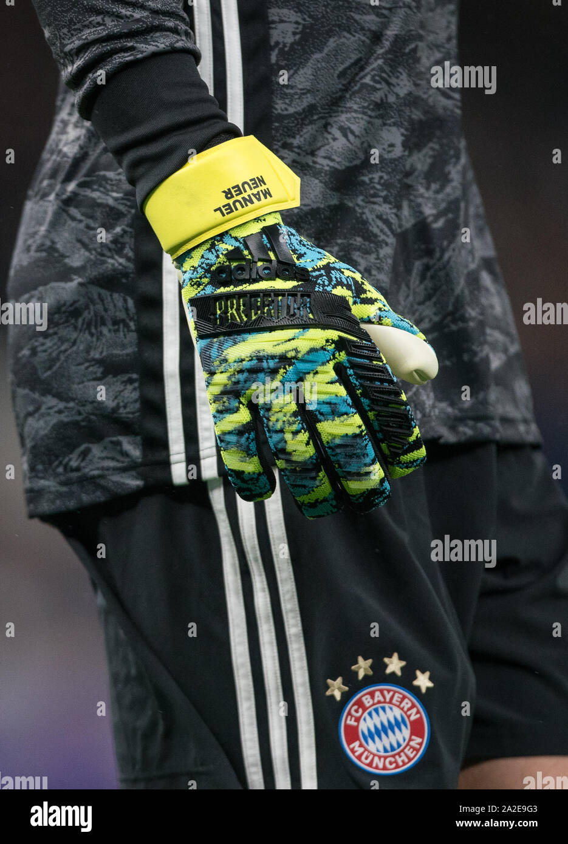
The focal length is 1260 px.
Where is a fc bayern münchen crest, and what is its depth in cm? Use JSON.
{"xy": [384, 729], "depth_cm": 93.2}
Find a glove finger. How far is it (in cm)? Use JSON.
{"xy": [346, 441], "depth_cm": 80.8}
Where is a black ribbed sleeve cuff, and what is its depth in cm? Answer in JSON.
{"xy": [158, 118], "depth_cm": 82.2}
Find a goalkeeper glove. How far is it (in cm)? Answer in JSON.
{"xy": [290, 339], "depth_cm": 80.4}
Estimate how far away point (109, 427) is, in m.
0.958
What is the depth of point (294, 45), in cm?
95.5
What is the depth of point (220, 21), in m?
0.937
